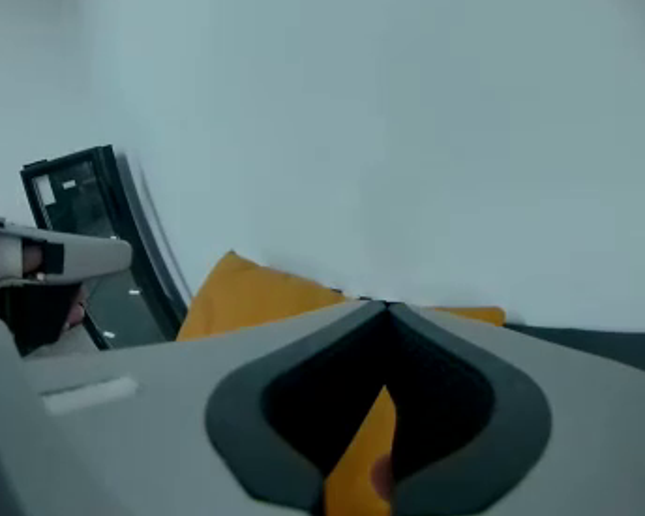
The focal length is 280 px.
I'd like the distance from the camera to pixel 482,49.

I'd estimate 7.5 inches.

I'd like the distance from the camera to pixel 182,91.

I'd estimate 22.0 inches.

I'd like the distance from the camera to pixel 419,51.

I'd estimate 9.1 inches.

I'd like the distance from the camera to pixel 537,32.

I'd estimate 5.9 inches.

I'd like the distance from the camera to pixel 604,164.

I'd estimate 7.0 inches.

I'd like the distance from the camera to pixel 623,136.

I'd estimate 6.0 inches.

